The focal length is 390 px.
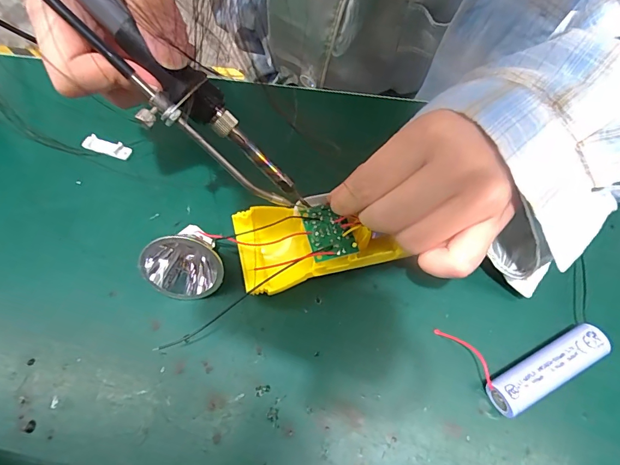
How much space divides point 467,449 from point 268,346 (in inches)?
4.43

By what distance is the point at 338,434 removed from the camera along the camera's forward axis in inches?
7.75

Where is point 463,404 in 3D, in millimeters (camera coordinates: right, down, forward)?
(80, 89, 204)

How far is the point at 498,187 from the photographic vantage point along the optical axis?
0.168 metres

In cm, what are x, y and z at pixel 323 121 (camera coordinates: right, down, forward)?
(1.2, -9.4, 33.2)

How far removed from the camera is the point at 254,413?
20.2cm

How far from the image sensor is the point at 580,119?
185 millimetres

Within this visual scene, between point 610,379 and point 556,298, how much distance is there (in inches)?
1.86

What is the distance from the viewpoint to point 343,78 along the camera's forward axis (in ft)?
1.065

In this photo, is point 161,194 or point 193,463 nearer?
point 193,463

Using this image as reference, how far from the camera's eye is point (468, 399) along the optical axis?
205mm

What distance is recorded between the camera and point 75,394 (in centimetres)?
20.7

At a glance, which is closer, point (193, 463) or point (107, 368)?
point (193, 463)

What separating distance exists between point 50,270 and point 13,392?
0.070m

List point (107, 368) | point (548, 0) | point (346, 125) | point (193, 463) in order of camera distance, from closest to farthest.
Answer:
point (193, 463)
point (107, 368)
point (548, 0)
point (346, 125)

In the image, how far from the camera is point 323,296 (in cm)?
23.0

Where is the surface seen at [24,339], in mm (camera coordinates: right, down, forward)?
(-158, 59, 220)

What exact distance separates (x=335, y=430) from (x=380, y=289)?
0.080m

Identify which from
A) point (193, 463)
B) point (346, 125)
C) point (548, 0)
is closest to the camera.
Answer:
point (193, 463)

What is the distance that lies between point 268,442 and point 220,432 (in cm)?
2.5

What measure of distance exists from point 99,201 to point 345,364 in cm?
19.0

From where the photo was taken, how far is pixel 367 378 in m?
0.210

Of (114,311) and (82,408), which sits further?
(114,311)
